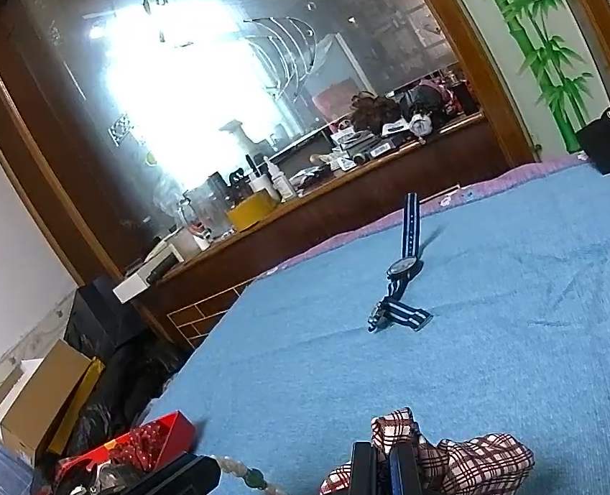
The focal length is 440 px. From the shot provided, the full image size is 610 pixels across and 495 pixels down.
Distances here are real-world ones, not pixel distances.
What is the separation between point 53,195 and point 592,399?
177.2cm

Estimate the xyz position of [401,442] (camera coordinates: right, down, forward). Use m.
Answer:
(0.028, 0.057, 0.118)

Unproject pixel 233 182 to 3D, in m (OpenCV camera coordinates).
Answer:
(-0.182, -0.168, 1.102)

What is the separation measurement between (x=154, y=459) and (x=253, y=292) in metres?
0.43

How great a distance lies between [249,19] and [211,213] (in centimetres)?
49.4

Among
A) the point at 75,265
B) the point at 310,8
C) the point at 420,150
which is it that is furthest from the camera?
the point at 75,265

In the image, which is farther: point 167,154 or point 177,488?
point 167,154

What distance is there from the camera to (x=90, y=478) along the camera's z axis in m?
0.46

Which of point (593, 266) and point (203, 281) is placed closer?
point (593, 266)

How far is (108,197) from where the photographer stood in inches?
57.43

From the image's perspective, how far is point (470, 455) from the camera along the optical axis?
130 millimetres

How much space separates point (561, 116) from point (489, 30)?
0.24 meters

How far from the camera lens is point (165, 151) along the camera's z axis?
1.31 metres

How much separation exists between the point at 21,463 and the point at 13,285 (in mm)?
749

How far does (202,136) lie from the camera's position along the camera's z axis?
1220 mm

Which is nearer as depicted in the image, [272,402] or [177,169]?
[272,402]

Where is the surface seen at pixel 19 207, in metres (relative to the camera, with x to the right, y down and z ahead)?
(-1.224, -0.238, 1.603)

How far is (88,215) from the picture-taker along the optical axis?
1.40 metres

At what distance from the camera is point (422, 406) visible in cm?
29.1

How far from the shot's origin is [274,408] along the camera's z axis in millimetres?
408

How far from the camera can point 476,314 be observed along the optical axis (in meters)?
0.36

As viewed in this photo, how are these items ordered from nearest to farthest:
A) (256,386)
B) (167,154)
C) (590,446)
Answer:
(590,446) → (256,386) → (167,154)

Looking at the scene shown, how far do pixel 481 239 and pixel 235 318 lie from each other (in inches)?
17.14
